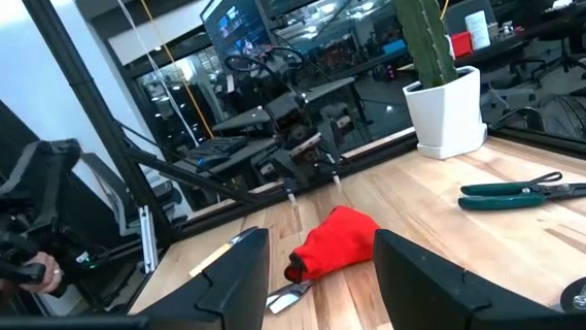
What horizontal-and-vertical displacement aligns the gripper with the glove at x=338, y=245? Give it in inches. Answer: 1.6 right, 6.5 down
How far is the green-handled pruner at x=510, y=195 from the end of the gripper fingers? Give it in inches. Digits only. Answer: 16.2
I want to know how far the glove at x=338, y=245 is from the camera. Give it in inches. Digits only. Answer: 16.4
